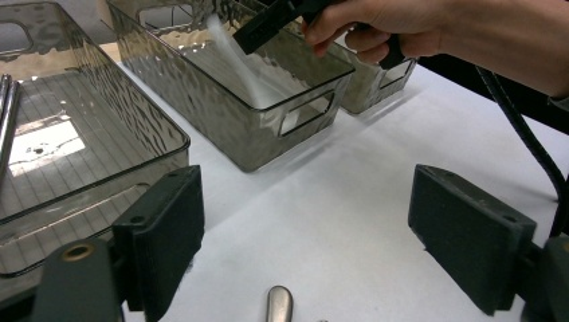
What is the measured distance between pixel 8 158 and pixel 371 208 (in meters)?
0.325

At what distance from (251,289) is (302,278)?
4.0cm

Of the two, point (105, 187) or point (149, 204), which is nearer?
point (149, 204)

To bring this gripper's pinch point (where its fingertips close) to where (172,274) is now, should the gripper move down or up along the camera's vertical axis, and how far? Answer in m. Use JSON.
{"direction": "down", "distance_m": 0.021}

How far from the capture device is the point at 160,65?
309 mm

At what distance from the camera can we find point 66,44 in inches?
12.79

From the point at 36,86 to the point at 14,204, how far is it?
0.164 meters

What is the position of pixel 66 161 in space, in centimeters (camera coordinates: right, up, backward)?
(-19.2, 0.0, -25.4)

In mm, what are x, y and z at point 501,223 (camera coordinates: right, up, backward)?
(48, -14, -65)

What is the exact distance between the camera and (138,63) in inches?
13.55

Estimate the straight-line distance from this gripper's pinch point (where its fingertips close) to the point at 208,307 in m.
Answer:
0.137

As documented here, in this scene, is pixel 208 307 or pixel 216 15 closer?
pixel 208 307

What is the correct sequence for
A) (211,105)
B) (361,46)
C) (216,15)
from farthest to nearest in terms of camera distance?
(216,15), (211,105), (361,46)

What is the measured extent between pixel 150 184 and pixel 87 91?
213 mm

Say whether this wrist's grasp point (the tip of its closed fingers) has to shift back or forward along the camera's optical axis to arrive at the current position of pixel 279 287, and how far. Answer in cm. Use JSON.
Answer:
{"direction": "forward", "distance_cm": 9.7}

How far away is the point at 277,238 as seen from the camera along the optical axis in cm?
24.2

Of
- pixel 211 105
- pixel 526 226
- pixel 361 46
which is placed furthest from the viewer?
pixel 211 105

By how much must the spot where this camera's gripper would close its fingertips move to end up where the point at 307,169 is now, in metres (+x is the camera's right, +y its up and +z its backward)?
(0.015, -0.001, -0.192)

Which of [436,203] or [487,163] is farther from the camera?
[487,163]

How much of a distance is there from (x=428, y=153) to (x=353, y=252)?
0.629ft

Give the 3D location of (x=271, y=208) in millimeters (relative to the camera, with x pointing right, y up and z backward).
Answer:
(-11, -43, -262)

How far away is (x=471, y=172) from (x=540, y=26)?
0.201m

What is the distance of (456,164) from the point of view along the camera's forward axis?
0.361 m

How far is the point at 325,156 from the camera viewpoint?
1.066 ft

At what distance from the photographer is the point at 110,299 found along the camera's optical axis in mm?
49

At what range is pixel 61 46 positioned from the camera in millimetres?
324

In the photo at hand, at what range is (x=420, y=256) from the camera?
0.255 meters
